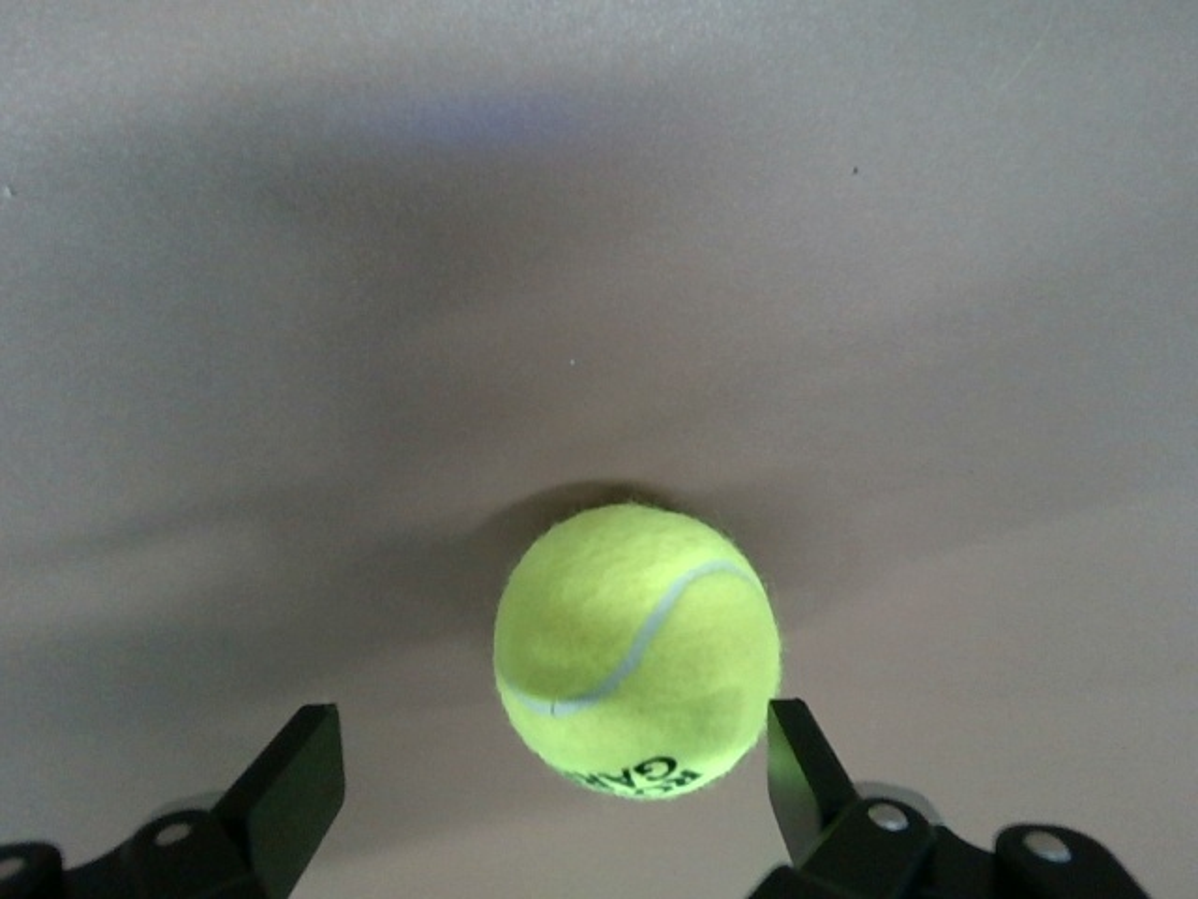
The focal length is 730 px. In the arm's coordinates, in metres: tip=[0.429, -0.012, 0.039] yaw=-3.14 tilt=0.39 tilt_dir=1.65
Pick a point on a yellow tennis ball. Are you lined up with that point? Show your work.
Yellow tennis ball: pixel (639, 647)
Where the gripper would land: (555, 716)
Gap right in the image ≈ 0.018 m
Gap up in the image ≈ 0.025 m
Image right, in the arm's axes = (cos(yaw), sin(yaw)) = (cos(-3.14), sin(-3.14)) = (-1.000, -0.002)
Image up, in the arm's axes = (-sin(yaw), cos(yaw)) = (0.002, -1.000)
Move = gap right × image right + gap up × image up = 0.018 × (-1.000, -0.002) + 0.025 × (0.002, -1.000) = (-0.018, -0.025) m
New position = tip + move = (0.429, -0.012) + (-0.018, -0.025) = (0.411, -0.037) m
Distance to move = √((-0.018)² + (-0.025)²) = 0.031 m
Lined up (within 0.02 m)? 0.031 ≥ 0.02, so no
